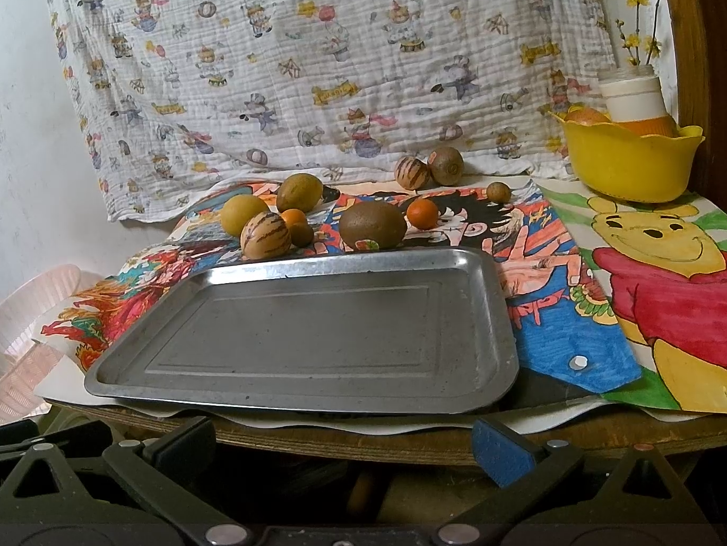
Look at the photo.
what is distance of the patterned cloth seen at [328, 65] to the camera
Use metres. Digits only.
0.495
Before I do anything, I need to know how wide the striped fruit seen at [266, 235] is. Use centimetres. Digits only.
5.3
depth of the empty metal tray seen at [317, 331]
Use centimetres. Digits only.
29.1
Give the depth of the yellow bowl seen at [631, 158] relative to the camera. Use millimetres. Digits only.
327
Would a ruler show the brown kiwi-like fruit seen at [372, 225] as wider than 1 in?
Yes
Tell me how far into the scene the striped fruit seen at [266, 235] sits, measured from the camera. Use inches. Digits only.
15.2
